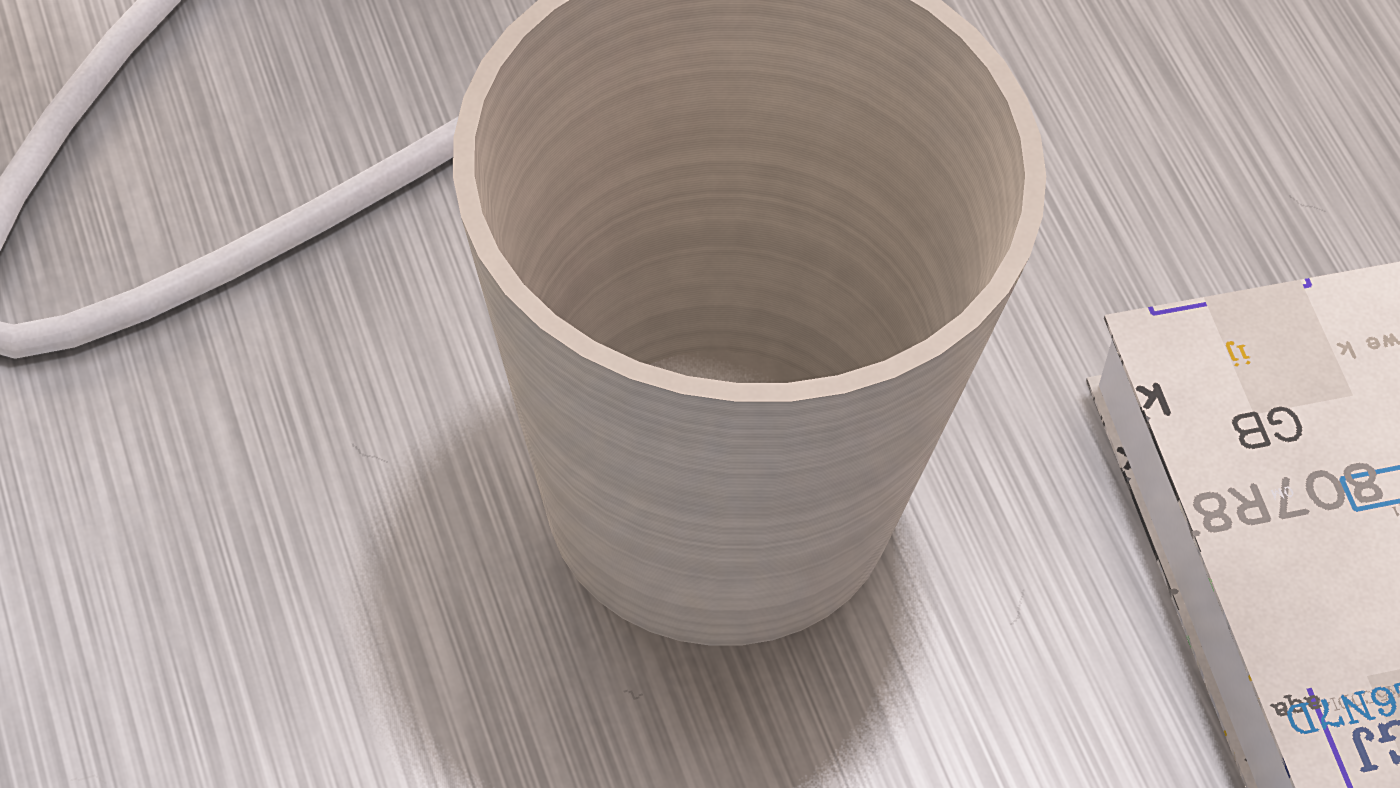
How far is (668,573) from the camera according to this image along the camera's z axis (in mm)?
413

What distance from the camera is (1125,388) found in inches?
17.89

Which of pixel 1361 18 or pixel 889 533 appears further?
pixel 1361 18

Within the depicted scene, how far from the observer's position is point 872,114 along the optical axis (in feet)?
1.37

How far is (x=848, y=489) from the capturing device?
390mm

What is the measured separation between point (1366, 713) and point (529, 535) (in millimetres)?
138

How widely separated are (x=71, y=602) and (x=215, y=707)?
0.102 feet

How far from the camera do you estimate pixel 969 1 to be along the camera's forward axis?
1.702 ft

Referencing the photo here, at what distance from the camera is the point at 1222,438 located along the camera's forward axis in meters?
0.44

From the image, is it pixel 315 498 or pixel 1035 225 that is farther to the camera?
pixel 315 498

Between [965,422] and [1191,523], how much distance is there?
0.05 metres

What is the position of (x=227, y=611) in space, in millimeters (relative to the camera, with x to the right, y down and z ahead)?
(-77, 35, 437)

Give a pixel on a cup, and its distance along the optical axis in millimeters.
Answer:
[740, 267], 450 millimeters

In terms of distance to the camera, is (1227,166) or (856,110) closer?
(856,110)

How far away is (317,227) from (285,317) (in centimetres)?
1.8

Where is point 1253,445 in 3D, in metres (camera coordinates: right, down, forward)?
(0.091, 0.008, 0.440)

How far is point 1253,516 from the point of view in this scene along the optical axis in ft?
1.42

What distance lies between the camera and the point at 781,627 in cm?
43.4
